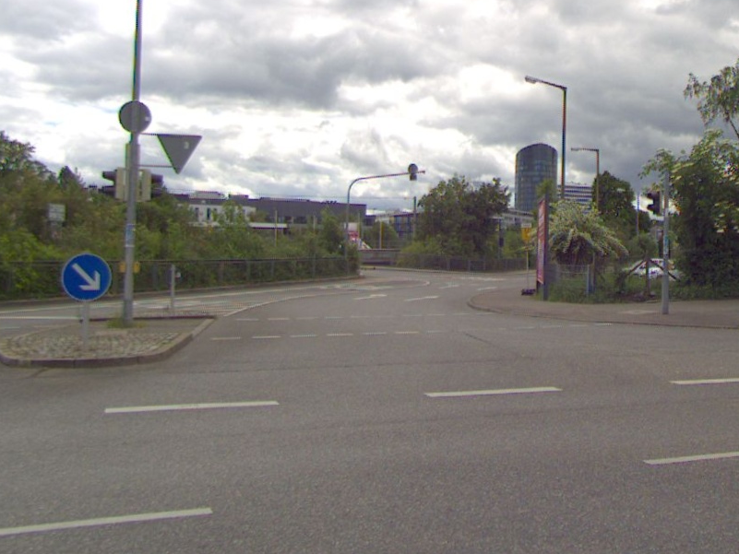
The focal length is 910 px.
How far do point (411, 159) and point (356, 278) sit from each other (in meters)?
10.0

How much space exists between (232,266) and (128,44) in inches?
908

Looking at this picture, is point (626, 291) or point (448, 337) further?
point (626, 291)

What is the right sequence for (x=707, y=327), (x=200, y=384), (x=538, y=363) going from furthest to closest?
(x=707, y=327), (x=538, y=363), (x=200, y=384)

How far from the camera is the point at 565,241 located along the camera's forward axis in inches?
1281

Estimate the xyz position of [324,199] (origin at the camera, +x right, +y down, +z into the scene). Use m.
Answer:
(-2.50, -4.36, 53.68)

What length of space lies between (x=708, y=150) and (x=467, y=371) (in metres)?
15.9

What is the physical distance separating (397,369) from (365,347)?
2.40 meters

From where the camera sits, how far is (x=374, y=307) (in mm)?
22999

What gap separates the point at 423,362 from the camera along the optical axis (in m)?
11.5

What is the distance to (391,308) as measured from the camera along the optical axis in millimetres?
22996

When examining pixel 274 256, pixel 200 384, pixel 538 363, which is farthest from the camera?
pixel 274 256

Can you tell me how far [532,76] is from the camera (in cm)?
4368

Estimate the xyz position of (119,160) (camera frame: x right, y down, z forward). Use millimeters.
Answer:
(-4707, -2151, 17991)

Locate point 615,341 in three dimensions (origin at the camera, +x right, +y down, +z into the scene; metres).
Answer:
(3.99, 1.00, 14.35)

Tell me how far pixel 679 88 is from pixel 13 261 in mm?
20371

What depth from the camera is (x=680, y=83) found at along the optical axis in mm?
26321

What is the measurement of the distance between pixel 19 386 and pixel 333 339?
563 cm

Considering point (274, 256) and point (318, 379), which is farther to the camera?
point (274, 256)

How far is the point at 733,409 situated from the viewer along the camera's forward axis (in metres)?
8.04

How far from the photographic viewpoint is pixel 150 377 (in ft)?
33.8

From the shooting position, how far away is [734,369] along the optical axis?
1081cm

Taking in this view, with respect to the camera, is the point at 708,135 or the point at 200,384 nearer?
the point at 200,384
